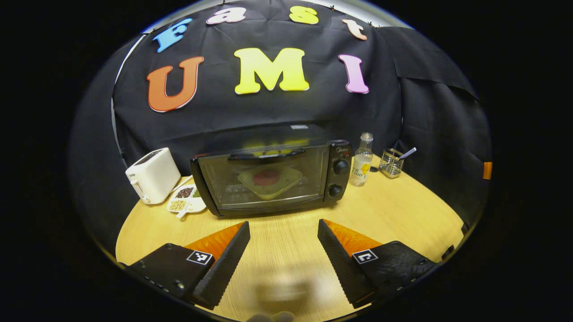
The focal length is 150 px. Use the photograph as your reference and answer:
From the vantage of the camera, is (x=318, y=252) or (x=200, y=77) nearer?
(x=318, y=252)

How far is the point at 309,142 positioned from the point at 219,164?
173mm

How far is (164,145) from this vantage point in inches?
18.77

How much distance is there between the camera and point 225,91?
0.485 metres

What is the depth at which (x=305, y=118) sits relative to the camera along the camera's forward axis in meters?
0.608

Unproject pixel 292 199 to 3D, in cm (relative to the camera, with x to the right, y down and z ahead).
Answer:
(1.6, 8.8, 30.5)

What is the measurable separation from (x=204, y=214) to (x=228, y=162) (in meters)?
0.212

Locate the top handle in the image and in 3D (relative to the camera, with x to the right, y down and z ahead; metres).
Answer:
(267, 158), at (-0.030, -0.012, 0.238)

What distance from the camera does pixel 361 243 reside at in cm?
8.7

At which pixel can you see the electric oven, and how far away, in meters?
(272,177), 0.272 meters

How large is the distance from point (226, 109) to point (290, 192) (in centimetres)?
46.7

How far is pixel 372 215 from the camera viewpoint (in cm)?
29.2

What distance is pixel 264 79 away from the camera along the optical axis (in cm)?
50.4

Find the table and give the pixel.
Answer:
[403,210]

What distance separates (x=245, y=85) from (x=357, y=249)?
647mm

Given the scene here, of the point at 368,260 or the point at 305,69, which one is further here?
the point at 305,69

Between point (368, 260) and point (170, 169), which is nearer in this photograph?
point (368, 260)

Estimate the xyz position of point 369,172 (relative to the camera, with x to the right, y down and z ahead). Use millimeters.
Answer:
(325, 35, 483)

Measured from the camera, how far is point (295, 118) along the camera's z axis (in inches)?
23.54

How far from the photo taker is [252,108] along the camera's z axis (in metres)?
0.541
